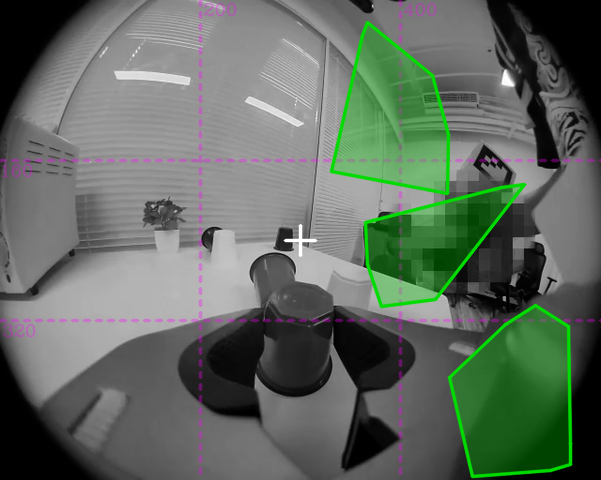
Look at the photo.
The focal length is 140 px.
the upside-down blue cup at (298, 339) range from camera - 7.5 cm
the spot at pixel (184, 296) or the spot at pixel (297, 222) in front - The spot at pixel (184, 296)
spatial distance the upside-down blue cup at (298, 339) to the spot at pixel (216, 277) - 23.6 cm
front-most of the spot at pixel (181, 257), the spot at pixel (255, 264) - The spot at pixel (255, 264)
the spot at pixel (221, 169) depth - 42.8 cm
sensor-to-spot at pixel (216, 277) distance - 24.5 cm
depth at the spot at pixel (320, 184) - 76.1 cm
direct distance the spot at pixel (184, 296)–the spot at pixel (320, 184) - 76.7 cm
